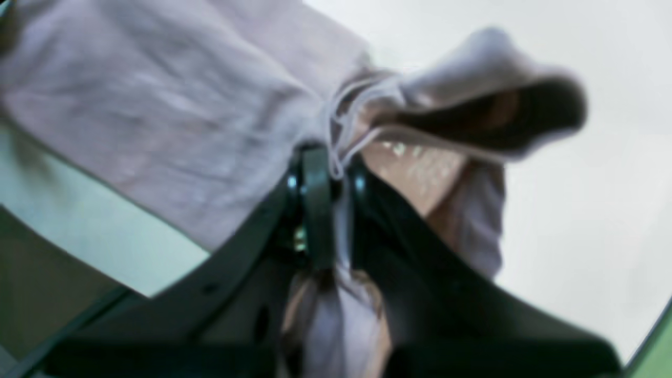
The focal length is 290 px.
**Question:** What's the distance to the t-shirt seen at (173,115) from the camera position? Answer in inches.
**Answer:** Looks like 7.5 inches.

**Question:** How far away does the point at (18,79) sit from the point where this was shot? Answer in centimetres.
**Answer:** Looks like 18.0 centimetres.

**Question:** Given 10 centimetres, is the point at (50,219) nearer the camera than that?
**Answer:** No.

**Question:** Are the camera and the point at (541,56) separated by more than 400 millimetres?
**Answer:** No.

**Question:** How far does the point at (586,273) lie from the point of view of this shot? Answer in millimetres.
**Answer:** 252 millimetres from the camera.

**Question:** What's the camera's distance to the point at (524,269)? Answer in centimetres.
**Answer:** Roughly 24.4 centimetres.

